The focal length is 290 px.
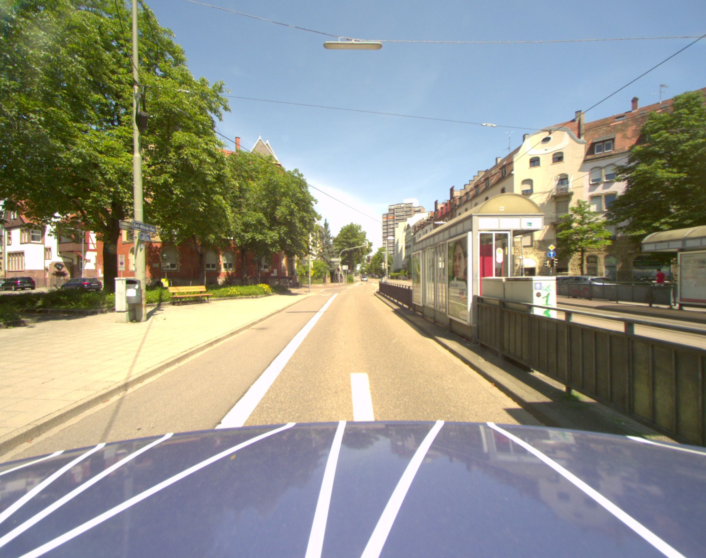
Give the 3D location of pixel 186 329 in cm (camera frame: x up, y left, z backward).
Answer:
(-148, 487, -827)

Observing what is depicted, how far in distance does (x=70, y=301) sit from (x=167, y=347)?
8.39 meters

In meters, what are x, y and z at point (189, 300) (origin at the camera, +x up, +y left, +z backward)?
(-1.05, 8.17, -14.07)

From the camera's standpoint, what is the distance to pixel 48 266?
4035cm

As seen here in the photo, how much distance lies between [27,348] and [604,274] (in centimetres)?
4629

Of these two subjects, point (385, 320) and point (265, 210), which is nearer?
point (385, 320)

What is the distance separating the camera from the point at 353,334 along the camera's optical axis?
7.97 metres

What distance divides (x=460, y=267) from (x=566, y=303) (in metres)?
11.7

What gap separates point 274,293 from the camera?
21.9 meters

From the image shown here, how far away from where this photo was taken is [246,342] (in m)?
7.29

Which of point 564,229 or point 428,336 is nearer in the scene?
point 428,336

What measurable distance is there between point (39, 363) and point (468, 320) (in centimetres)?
791

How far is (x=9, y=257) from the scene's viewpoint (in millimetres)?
41212

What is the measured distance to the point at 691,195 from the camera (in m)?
21.2

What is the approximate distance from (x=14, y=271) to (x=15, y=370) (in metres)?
57.3

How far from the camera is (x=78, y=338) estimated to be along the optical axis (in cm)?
680

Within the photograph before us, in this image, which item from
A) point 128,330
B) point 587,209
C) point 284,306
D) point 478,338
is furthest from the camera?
point 587,209

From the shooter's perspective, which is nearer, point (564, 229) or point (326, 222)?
point (564, 229)

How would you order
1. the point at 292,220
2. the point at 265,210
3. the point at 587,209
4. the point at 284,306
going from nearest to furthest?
the point at 284,306 < the point at 292,220 < the point at 265,210 < the point at 587,209

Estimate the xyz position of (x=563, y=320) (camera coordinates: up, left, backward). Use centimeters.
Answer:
(-144, -738, -1044)

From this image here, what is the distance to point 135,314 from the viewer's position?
8306mm

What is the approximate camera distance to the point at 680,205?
67.8ft

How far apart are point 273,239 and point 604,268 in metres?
37.9
